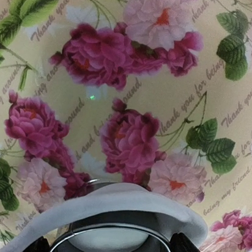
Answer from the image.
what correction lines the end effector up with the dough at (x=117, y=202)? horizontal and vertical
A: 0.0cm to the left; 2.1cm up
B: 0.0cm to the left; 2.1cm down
A
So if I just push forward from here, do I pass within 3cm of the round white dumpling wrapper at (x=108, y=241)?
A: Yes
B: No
A
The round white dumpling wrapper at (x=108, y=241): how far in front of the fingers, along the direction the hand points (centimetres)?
1.6cm
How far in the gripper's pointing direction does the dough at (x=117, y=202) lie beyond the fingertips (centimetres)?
0.9cm
